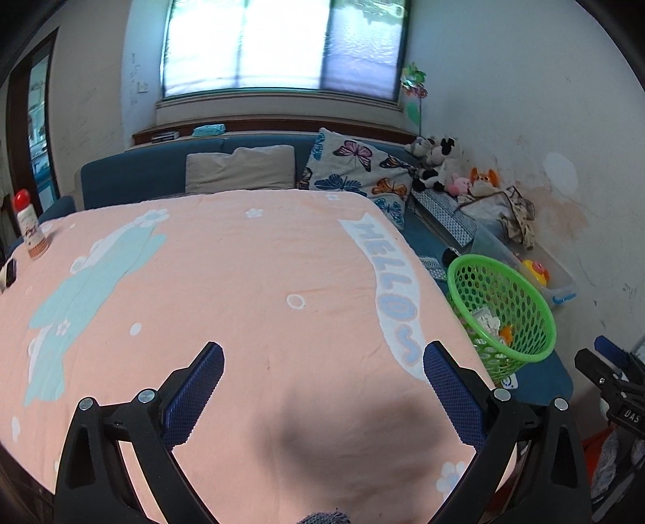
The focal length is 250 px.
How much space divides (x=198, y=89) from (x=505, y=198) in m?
2.248

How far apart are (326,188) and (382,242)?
31.64 inches

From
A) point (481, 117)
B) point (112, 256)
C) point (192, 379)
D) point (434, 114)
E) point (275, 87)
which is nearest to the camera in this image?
point (192, 379)

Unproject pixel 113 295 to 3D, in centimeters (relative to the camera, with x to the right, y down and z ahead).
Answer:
(-33.7, 3.3, 29.5)

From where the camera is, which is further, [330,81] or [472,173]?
[330,81]

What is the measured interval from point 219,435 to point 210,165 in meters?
1.249

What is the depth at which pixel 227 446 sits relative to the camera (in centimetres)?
17.9

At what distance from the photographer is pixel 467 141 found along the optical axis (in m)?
1.094

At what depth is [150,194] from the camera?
1.137 m

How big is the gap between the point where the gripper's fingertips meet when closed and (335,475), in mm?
152

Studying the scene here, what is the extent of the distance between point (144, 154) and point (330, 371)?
150.6 cm

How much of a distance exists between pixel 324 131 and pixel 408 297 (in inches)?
44.77

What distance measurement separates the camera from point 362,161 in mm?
1191

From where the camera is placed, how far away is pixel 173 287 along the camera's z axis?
32.8cm

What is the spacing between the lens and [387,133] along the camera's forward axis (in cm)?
149.0

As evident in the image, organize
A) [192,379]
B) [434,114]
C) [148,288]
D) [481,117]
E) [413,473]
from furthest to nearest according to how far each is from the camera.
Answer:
[434,114], [481,117], [148,288], [413,473], [192,379]

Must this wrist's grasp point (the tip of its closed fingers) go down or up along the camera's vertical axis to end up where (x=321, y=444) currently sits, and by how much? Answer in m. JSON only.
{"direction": "down", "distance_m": 0.125}

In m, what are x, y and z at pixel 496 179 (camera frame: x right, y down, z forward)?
(0.878, -0.476, 0.958)

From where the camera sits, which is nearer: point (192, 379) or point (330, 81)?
point (192, 379)

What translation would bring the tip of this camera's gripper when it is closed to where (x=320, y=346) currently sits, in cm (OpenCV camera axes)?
(-0.1, 5.0, 15.3)

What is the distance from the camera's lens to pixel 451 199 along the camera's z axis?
1113 millimetres

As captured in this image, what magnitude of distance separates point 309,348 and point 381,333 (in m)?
0.096

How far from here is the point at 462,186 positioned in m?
1.074

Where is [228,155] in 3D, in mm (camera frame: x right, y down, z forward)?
(-483, -615, 1118)

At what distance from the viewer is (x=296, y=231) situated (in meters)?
0.482

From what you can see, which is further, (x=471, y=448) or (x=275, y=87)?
(x=275, y=87)

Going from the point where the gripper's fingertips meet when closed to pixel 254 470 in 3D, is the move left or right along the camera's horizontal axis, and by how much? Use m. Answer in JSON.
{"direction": "left", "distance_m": 0.060}
